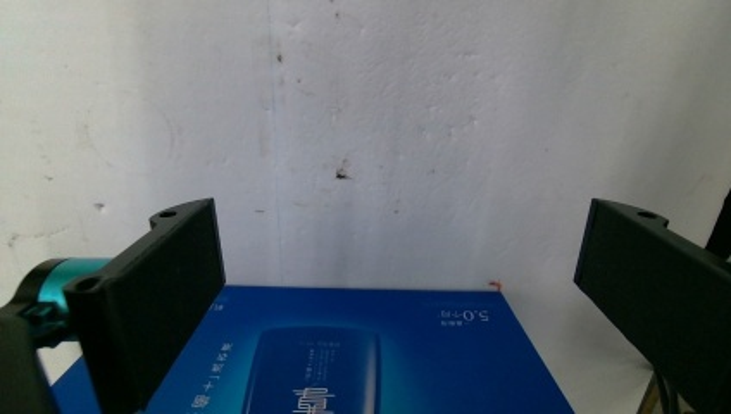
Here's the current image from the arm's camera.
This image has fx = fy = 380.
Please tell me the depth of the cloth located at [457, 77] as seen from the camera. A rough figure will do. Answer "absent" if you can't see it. absent
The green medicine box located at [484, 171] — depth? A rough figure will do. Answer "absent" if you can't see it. absent
